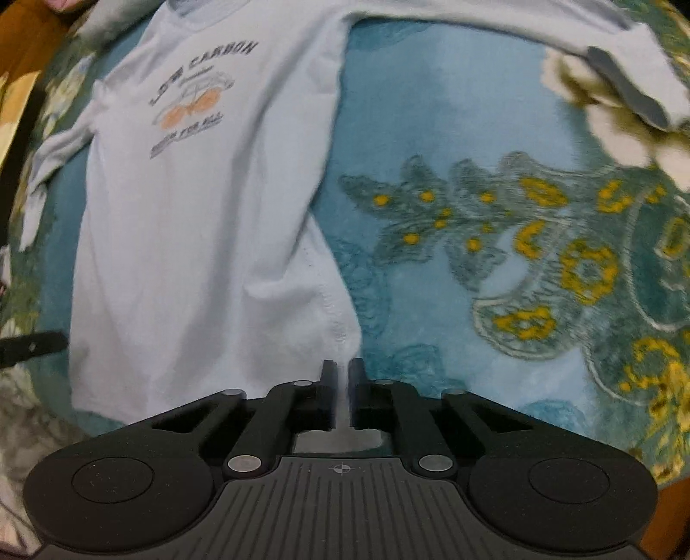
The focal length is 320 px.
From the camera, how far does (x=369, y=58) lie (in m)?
0.181

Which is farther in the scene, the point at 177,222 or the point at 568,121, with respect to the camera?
the point at 177,222

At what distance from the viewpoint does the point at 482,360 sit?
0.510ft

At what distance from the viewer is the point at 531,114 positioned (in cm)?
14.9

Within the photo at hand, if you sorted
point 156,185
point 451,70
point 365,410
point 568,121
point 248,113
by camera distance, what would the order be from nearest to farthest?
1. point 365,410
2. point 568,121
3. point 451,70
4. point 248,113
5. point 156,185

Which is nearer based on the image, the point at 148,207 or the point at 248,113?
the point at 248,113

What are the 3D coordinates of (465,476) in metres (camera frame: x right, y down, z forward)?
(0.024, 0.036, 0.054)

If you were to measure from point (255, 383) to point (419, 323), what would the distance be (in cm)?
9.3

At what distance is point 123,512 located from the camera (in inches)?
1.40

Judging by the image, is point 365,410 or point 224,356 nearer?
point 365,410

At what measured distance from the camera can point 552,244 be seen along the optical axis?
0.145 m

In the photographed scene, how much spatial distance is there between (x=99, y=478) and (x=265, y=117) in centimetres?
22.2

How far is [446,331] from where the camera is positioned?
0.161m

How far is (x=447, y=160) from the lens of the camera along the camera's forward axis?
16.4 cm

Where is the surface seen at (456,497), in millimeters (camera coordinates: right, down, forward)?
(20, 36, 46)

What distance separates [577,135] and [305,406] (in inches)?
8.13

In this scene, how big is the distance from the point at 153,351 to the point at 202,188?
124 mm

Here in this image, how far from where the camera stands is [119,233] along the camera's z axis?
234 millimetres

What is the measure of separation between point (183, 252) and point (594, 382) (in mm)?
275

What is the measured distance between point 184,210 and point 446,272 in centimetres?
18.5

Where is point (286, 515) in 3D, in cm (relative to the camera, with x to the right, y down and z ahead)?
(-0.9, 3.6, 4.3)

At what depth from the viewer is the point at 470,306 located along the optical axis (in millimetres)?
158

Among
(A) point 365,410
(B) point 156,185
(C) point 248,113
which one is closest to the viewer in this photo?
(A) point 365,410
